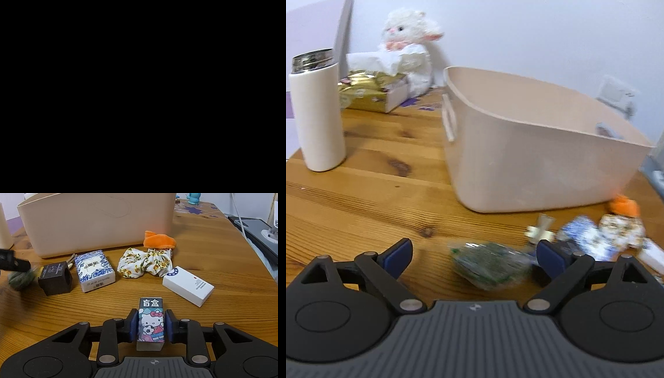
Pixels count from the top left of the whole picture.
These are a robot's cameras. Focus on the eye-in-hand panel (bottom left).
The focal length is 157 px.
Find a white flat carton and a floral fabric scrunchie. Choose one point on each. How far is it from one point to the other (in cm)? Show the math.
White flat carton: pixel (188, 285), depth ≈ 18.5 cm
Floral fabric scrunchie: pixel (145, 262), depth ≈ 20.4 cm
Gap across the image ≈ 6.0 cm
Depth gap = 20.4 − 18.5 = 1.9 cm
Distance = √(gap across the image² + depth gap²) = √(6.0² + 1.9²) = 6.3 cm
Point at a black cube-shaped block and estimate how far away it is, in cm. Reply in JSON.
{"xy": [55, 279], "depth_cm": 16.5}
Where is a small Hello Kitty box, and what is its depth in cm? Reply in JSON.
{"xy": [151, 323], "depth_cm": 12.0}
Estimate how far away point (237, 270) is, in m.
0.236
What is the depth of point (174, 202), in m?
0.237
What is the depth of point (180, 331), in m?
0.093
